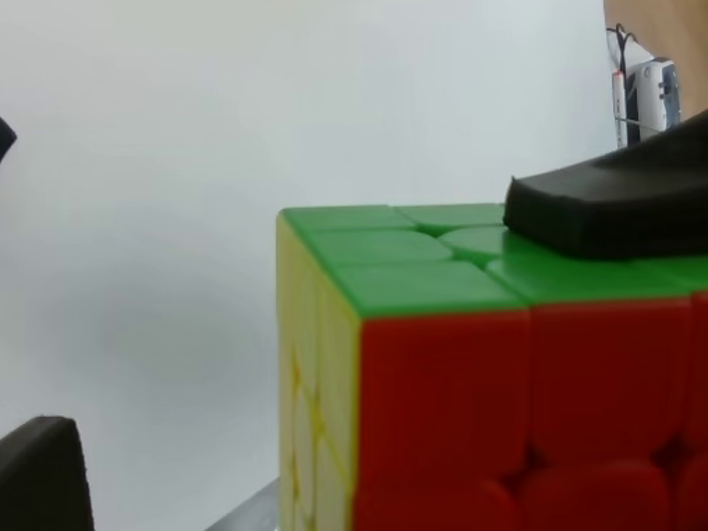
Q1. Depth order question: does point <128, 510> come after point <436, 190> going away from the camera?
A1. no

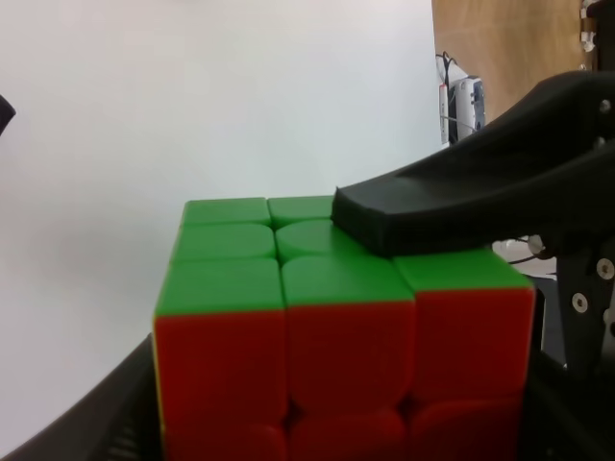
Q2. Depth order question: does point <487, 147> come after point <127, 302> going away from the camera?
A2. no

